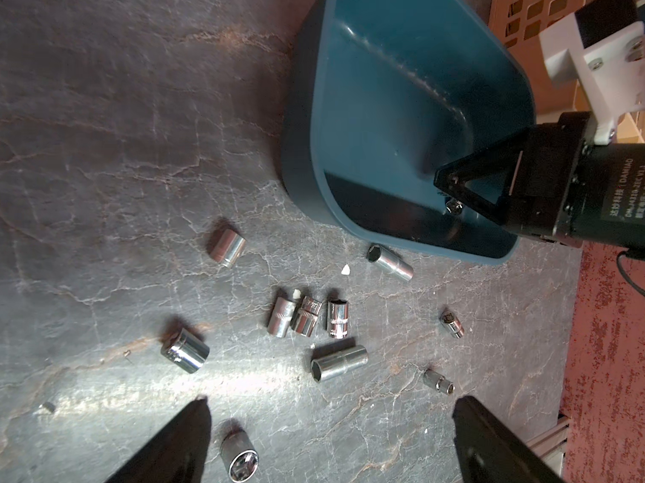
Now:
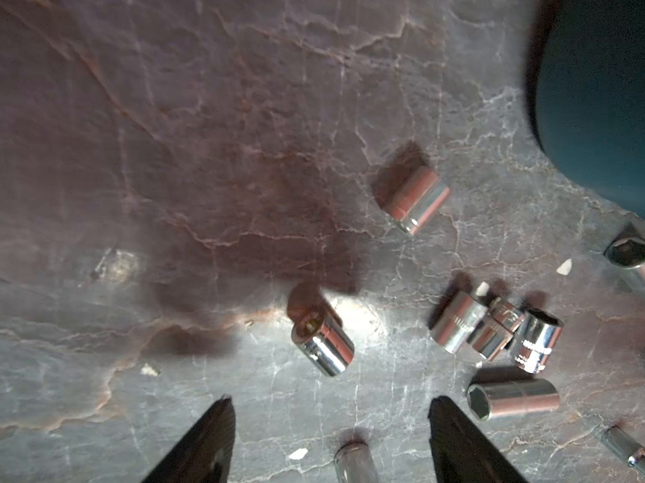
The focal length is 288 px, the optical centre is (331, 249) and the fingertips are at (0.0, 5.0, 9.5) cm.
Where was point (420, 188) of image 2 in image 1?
[227, 241]
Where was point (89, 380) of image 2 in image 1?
out of view
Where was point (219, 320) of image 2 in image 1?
[102, 356]
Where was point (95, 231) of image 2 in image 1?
out of view
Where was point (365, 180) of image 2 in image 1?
[195, 242]
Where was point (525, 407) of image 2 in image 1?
[345, 365]
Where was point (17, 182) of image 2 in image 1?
out of view
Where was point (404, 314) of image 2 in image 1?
[246, 322]
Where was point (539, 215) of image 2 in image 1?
[316, 243]
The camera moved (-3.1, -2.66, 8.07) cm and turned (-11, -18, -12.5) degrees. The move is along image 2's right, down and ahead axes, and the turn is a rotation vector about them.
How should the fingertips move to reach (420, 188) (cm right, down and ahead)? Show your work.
In image 1: (227, 241)
Lens distortion: small
With the camera's turn undone = (227, 241) rotated by (11, 18, 12.5) degrees = (330, 175)
Parallax in x = 330 - 420 = -90 px
Pixels from centre = 330 - 331 = -1 px
Depth = (focal length · move right - pixels from centre · move ahead) / parallax = (288 · (-3.1) - (-1) · 8.07) / (-90) = (-892.8 - (-8.07)) / (-90) = -884.73 / (-90) = 9.8 cm
Right of the camera = (x - centre x) · depth / focal length = (420 - 331) · 9.8 / 288 = 3.0 cm
Down from the camera = (y - centre y) · depth / focal length = (188 - 249) · 9.8 / 288 = -2.1 cm
From the fingertips = (right, down, depth) - fingertips = (3.0, -2.1, 9.8) - (0.0, 5.0, 9.5) = (3.0, -7.1, 0.3) cm
Is that point where the fingertips would close? no
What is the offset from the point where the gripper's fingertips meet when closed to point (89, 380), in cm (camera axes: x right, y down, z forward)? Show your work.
In image 1: out of view, so can't triangulate
Estimated depth ≈ 10.3 cm
Right of the camera ≈ -8.7 cm
Down from the camera ≈ 4.4 cm
From the fingertips = (right, down, depth) - fingertips = (-8.7, 4.4, 10.3) - (0.0, 5.0, 9.5) = (-8.7, -0.6, 0.8) cm
Is that point where the fingertips would close? no
